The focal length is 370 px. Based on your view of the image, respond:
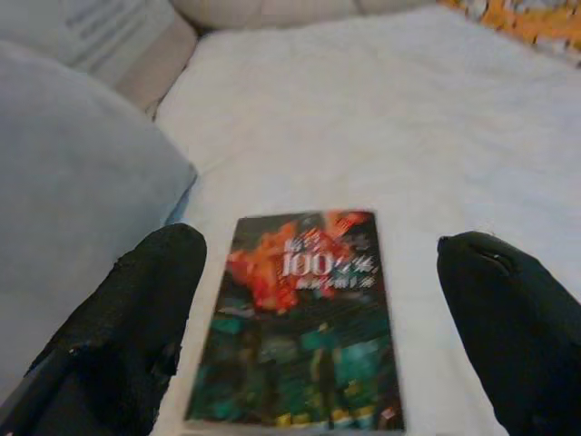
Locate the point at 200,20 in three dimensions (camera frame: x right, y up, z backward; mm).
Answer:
(-258, 544, -1012)

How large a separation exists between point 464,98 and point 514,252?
612 millimetres

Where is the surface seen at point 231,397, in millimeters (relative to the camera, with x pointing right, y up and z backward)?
(-44, -130, -264)

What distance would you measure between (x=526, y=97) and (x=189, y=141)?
54.1 cm

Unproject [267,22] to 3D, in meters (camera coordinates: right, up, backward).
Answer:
(-0.073, 0.541, -1.015)

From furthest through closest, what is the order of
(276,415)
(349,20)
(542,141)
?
(349,20) > (542,141) > (276,415)

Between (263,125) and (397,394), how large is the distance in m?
0.451

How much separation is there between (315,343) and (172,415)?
4.61 inches

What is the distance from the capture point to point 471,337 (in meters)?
0.083

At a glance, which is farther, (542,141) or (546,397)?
(542,141)

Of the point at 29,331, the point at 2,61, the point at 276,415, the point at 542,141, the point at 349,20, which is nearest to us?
the point at 29,331

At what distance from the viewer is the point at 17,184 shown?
0.232m

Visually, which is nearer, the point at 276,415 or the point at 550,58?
the point at 276,415

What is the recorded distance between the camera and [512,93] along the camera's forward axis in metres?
0.602

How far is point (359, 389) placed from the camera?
0.851ft

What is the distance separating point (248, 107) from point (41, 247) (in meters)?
0.484

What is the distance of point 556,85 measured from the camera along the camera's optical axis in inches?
23.82

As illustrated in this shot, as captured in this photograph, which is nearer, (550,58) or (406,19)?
(550,58)

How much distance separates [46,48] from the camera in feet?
1.602

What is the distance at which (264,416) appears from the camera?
25.3 centimetres

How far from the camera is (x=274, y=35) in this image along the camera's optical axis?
3.132 ft

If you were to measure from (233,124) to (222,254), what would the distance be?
0.973 ft

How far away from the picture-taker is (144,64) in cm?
72.3
